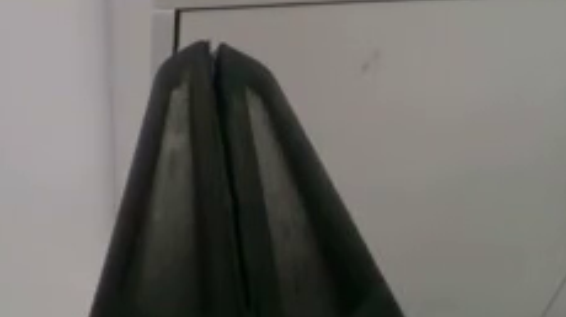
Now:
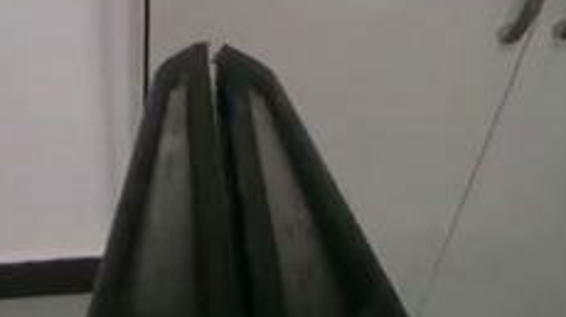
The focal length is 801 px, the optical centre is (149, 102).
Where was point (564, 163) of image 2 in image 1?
out of view
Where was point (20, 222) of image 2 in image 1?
out of view
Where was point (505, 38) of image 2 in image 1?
out of view
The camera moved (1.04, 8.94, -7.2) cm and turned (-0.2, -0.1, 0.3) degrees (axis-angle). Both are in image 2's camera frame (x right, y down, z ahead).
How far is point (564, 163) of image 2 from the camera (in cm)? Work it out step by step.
Match in image 1: out of view, so can't triangulate
Estimated depth ~ 56.9 cm
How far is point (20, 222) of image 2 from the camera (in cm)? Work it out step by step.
Match in image 1: out of view, so can't triangulate
Estimated depth ~ 92.4 cm
